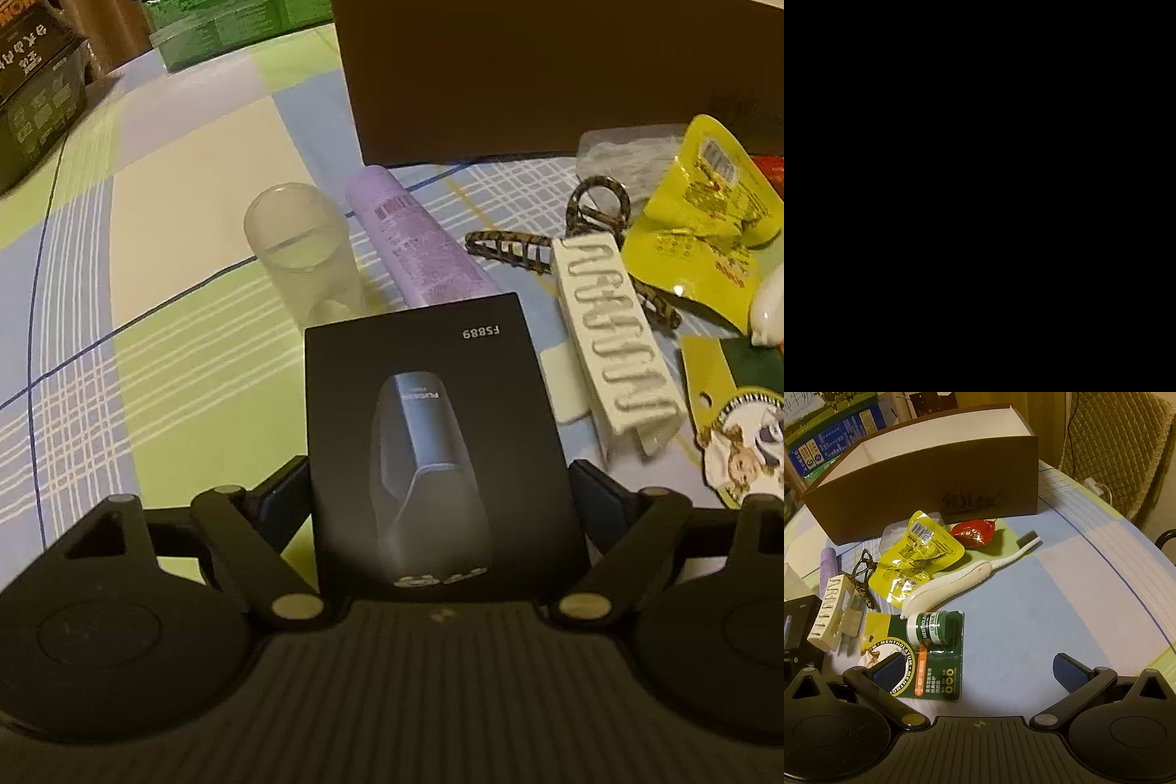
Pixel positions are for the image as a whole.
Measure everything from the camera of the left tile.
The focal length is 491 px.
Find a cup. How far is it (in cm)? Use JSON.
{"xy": [300, 252], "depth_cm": 16.4}
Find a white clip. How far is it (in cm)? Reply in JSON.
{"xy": [613, 362], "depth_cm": 16.1}
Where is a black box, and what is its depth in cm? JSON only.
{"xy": [436, 436], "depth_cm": 14.0}
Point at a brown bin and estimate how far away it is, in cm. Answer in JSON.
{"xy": [583, 61], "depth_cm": 22.6}
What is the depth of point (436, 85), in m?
0.236
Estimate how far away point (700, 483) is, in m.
0.176
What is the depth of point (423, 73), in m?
0.229
